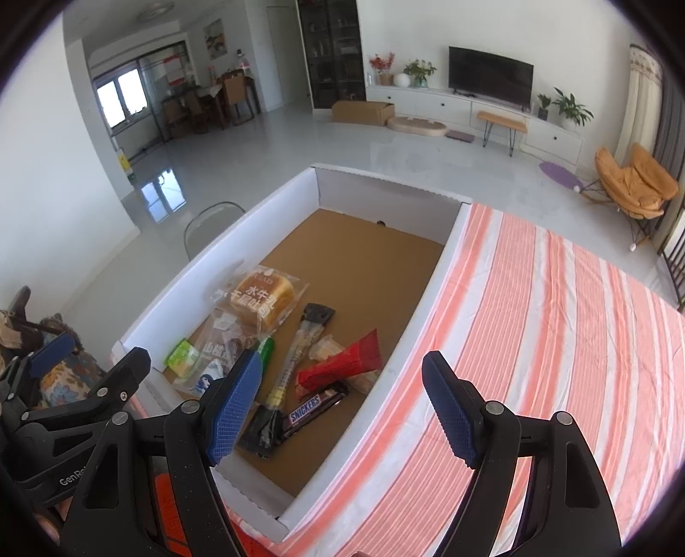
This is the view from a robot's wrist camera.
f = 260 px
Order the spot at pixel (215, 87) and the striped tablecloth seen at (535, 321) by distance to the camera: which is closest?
Closer: the striped tablecloth seen at (535, 321)
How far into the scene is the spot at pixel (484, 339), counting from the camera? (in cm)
Maybe 30.4 centimetres.
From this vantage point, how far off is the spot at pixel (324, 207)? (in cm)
I'd say 51.5 centimetres.
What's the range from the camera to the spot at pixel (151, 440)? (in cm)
It's 6.3 centimetres away.
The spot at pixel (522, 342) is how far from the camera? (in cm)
Close to 28.9 centimetres.
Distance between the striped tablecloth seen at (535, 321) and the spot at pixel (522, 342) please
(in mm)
I get 48 millimetres.
